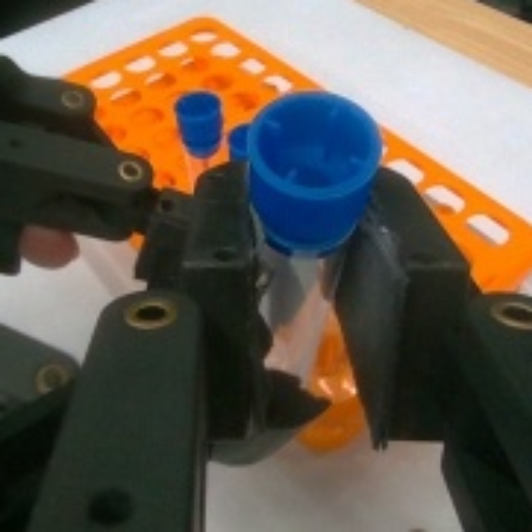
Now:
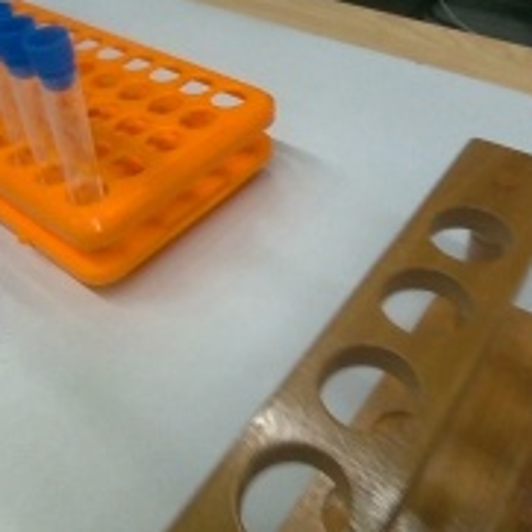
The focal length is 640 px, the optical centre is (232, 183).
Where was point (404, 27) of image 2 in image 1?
out of view
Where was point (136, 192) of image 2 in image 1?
hidden
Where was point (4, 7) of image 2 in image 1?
[271, 140]
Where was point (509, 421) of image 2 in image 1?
out of view
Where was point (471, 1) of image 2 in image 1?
out of view
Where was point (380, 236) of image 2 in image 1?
out of view
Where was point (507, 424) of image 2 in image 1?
out of view
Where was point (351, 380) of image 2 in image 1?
out of view
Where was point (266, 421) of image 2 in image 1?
out of view
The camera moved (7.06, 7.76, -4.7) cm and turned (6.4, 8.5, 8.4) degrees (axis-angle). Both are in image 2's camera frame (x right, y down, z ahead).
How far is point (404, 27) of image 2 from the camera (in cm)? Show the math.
In image 1: out of view, so can't triangulate
Depth by eye ≈ 50.6 cm
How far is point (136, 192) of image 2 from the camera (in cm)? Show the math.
In image 1: hidden, so can't triangulate
Depth by eye ≈ 26.5 cm
